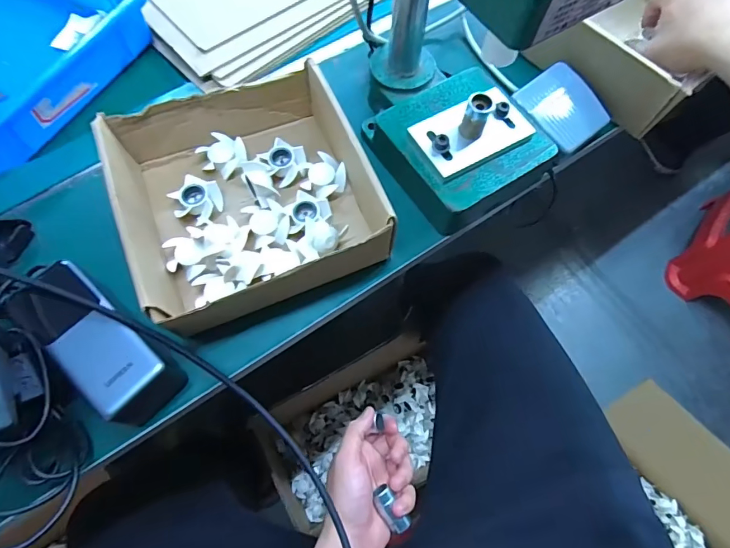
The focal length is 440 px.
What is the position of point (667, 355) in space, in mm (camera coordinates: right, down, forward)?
(747, 203, 1093)

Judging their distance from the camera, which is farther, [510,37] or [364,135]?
[364,135]

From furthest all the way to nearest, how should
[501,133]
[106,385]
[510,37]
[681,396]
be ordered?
[681,396] > [501,133] > [106,385] > [510,37]

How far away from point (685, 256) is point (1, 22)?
1.441 metres

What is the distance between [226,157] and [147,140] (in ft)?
0.229

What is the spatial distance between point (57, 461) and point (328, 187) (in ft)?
0.986

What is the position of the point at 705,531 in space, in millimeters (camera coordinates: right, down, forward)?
(663, 501, 860)

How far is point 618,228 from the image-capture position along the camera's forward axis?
1245 mm

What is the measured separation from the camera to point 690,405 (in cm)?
106.3

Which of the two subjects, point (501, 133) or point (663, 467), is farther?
point (663, 467)

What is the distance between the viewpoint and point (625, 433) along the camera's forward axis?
36.73 inches

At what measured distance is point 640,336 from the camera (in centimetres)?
110.9

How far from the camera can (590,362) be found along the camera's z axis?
109.7 cm

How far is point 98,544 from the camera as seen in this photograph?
483mm

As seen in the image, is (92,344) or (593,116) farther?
(593,116)

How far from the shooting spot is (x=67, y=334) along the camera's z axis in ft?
1.015

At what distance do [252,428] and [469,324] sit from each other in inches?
17.52

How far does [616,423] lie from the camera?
3.077ft

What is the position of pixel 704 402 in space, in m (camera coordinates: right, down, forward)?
(0.813, 0.307, 1.058)

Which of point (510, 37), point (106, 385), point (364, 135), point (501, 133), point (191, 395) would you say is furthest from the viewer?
point (364, 135)

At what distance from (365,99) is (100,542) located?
1.847 feet

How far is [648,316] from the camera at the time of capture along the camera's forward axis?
3.700ft

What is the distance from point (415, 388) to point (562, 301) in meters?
0.482
